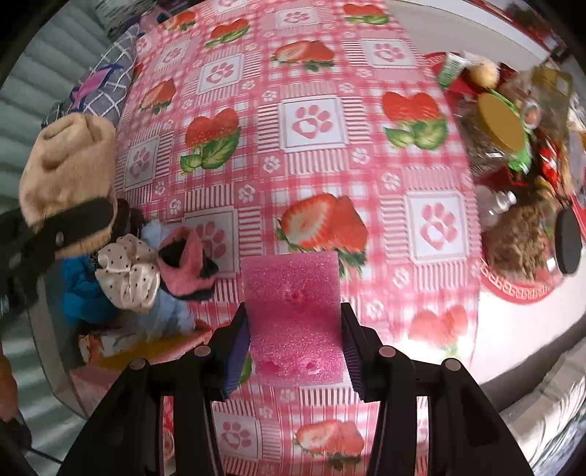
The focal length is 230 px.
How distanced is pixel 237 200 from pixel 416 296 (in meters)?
0.209

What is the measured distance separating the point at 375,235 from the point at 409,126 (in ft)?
0.441

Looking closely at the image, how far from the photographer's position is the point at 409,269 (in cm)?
20.1

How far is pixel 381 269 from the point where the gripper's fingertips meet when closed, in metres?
0.114

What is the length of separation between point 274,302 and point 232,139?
0.684 feet

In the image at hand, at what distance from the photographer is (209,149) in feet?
0.772

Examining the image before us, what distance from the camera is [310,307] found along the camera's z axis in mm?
103

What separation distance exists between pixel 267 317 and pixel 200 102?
0.296 metres

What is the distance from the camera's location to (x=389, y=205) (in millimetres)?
206

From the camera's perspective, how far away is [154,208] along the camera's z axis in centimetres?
24.4

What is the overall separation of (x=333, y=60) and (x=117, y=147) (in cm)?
36.2

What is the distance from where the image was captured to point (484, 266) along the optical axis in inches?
13.93

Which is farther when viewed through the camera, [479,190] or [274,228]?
[479,190]

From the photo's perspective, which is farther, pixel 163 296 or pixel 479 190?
pixel 479 190

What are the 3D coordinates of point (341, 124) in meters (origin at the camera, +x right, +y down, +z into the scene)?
(0.050, -0.136, 0.215)

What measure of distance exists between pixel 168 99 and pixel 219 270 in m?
0.284

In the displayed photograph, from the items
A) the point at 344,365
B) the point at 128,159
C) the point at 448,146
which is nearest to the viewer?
the point at 344,365

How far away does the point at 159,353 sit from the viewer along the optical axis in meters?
0.157

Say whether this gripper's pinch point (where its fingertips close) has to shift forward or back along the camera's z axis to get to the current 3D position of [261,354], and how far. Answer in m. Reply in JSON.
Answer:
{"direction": "back", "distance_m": 0.024}

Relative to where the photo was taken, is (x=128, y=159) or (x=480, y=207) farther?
(x=480, y=207)

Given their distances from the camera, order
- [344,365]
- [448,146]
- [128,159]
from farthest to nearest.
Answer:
[128,159] → [448,146] → [344,365]

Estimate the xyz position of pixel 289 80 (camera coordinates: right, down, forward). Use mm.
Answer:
(-7, -214, 225)

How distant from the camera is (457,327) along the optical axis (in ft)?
0.618

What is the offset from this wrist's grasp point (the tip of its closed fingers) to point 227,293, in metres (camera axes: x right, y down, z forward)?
(-0.072, 0.009, 0.097)

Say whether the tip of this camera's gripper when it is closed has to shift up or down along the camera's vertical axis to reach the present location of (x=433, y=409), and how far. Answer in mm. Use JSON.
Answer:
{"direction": "down", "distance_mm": 19}

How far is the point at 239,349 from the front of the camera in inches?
3.49

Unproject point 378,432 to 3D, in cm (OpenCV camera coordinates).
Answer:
(2.4, 5.2, 4.5)
